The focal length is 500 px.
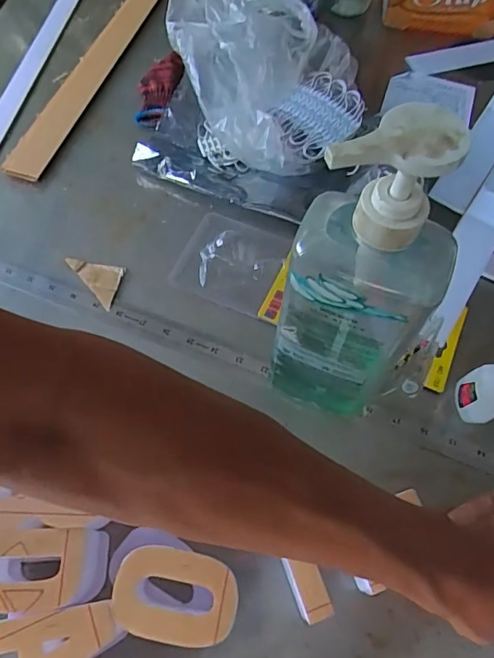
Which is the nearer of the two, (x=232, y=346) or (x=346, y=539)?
(x=346, y=539)

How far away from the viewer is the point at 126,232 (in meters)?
0.54

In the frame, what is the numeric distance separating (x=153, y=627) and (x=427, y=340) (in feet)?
0.90

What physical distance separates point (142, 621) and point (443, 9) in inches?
31.43

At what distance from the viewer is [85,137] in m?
0.60

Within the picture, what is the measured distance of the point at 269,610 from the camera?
1.249 ft

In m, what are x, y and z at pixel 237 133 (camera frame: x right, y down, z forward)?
(-0.010, -0.202, 0.516)

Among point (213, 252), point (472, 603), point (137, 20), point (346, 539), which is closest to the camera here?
point (346, 539)

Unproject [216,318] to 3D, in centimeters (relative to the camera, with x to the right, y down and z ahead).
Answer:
(-3.0, -1.0, 48.9)

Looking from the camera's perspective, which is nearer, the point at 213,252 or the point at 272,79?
the point at 213,252

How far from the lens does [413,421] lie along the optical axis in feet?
1.48

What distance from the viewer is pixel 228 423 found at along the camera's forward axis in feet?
0.78

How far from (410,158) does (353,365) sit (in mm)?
172

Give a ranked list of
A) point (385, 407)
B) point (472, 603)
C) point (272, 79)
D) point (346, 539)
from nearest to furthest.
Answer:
point (346, 539) < point (472, 603) < point (385, 407) < point (272, 79)

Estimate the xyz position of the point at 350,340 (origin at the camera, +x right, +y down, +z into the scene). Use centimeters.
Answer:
(6.7, 0.7, 32.3)

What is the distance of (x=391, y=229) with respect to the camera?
24.8 centimetres

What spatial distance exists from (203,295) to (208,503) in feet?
0.99

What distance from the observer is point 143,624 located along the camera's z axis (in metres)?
0.34

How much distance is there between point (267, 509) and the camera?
0.24 m

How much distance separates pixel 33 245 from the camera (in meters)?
0.53

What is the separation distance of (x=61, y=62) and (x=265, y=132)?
31.6 centimetres

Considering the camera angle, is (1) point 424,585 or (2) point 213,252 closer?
(1) point 424,585

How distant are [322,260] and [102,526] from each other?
0.28 metres
